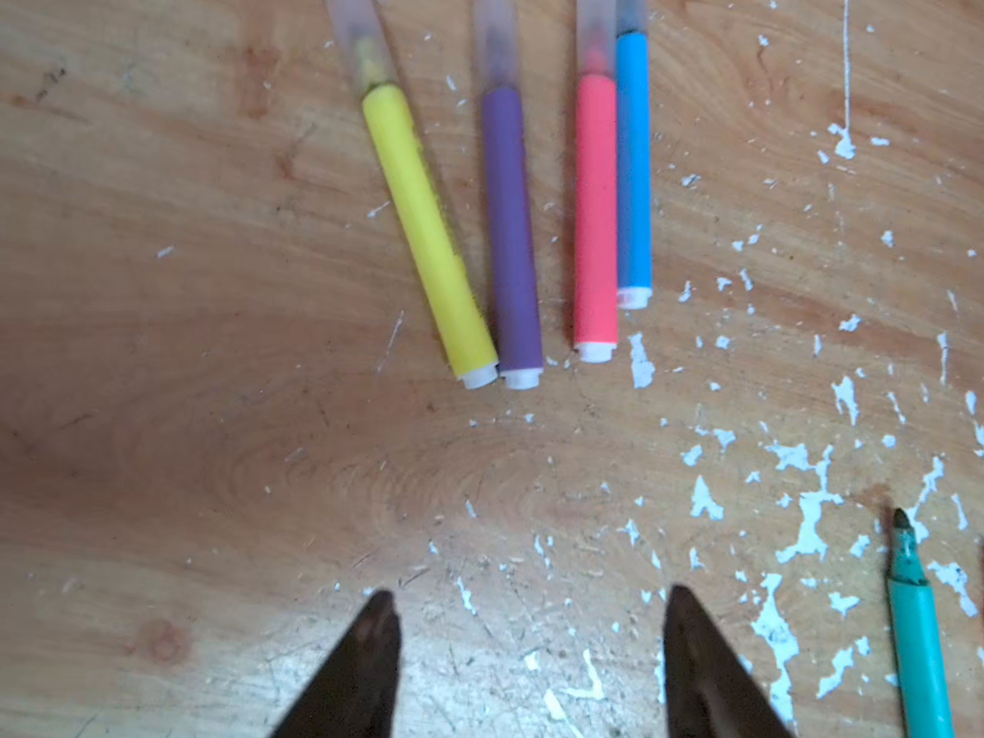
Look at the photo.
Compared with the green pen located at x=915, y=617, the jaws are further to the left in the image.
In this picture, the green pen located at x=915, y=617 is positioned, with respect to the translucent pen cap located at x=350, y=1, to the right.
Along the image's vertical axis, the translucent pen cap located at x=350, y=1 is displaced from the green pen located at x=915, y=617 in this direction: up.
